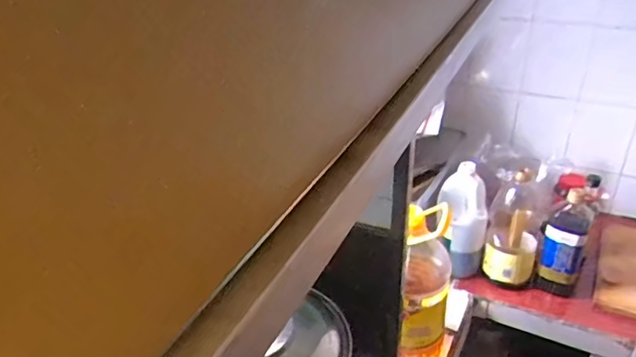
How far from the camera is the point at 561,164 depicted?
125.2 cm

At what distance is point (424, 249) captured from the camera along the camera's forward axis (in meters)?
0.935

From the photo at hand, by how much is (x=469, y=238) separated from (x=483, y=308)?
6.33 inches

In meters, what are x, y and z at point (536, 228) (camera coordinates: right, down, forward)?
(0.475, 0.108, 1.114)

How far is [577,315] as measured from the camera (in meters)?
1.078

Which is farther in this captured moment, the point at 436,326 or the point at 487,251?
the point at 487,251

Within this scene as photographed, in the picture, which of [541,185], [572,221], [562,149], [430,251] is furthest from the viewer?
[562,149]

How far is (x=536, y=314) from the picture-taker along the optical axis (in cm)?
109.2

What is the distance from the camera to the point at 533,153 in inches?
56.89

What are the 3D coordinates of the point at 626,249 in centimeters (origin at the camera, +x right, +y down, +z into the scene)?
(71.3, 16.4, 118.4)

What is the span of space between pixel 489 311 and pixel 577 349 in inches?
7.46

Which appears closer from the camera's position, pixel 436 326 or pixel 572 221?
pixel 436 326

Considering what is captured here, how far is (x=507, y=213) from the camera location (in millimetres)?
1115

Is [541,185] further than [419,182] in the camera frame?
Yes

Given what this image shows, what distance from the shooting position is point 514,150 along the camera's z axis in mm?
1372

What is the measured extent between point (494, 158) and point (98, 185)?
0.937m

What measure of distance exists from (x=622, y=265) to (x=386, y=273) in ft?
2.081

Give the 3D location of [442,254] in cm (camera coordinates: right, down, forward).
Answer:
(23.1, 14.1, 95.2)

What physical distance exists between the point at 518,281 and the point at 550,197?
248mm

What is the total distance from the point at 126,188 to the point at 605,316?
0.988 metres

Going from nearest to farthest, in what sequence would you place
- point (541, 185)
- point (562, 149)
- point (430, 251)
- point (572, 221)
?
point (430, 251)
point (572, 221)
point (541, 185)
point (562, 149)

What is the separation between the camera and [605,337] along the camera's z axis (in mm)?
1044

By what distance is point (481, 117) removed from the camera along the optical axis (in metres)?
1.331
